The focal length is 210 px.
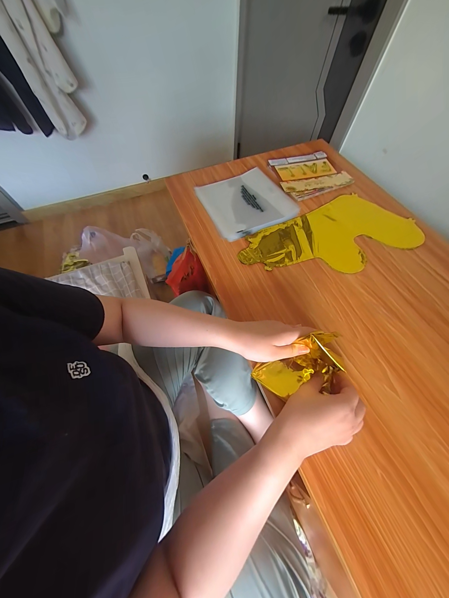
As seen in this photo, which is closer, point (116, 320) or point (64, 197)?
point (116, 320)

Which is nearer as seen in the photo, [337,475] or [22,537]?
[22,537]

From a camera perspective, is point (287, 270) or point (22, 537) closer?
point (22, 537)

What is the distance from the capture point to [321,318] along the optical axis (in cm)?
39.9

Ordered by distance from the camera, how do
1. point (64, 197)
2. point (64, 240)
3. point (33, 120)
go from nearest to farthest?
point (33, 120) → point (64, 197) → point (64, 240)

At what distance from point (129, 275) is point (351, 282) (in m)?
0.752

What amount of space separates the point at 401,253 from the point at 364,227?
0.101 metres

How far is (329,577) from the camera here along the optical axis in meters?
0.600

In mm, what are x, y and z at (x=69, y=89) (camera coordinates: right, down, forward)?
(-700, -943, 926)

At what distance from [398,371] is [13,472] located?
0.500 meters

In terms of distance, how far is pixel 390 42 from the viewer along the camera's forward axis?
0.566 m

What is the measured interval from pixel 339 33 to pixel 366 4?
0.257 ft

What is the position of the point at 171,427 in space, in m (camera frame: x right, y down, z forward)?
(-0.121, 0.292, 0.468)

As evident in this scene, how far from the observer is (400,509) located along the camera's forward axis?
10.76 inches

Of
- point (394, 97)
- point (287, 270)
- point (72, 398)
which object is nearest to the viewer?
point (72, 398)

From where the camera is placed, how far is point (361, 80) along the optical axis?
0.658 m

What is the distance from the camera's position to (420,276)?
44.1 cm

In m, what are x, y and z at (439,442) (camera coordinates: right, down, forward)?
(0.317, 0.212, 0.304)

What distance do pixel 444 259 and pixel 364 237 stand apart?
6.68 inches

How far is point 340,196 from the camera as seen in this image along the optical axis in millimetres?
554

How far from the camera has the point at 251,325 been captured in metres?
0.339

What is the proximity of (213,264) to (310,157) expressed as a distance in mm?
482

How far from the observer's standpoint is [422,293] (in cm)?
42.3
